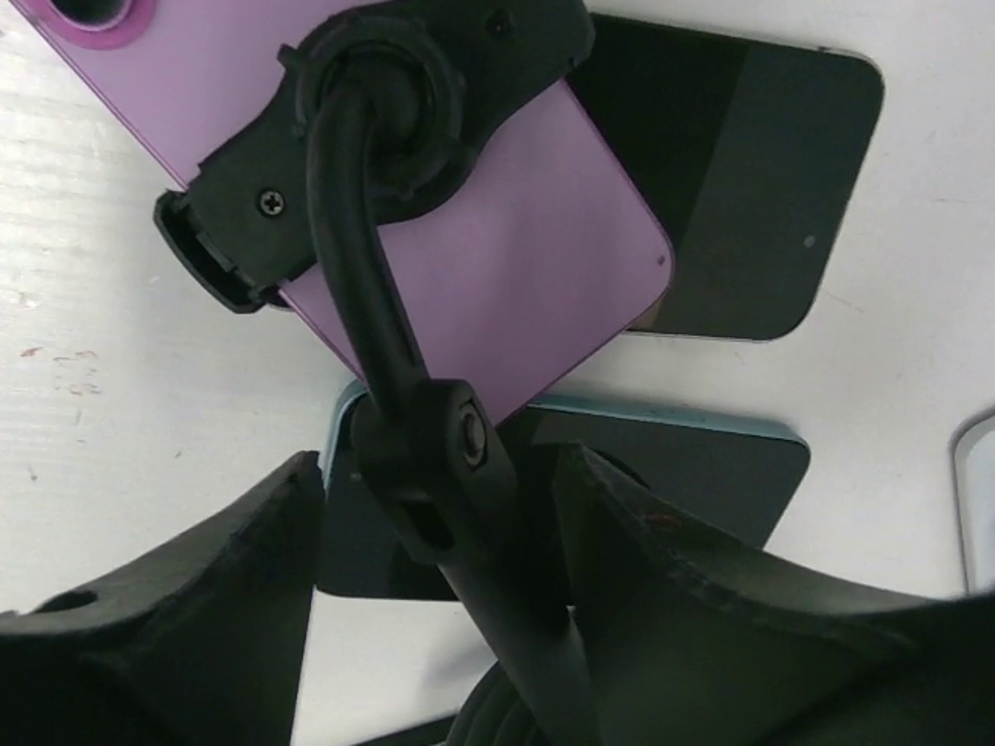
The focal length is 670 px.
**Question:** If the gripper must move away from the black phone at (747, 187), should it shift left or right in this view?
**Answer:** left

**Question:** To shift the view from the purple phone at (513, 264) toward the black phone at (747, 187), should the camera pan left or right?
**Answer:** right

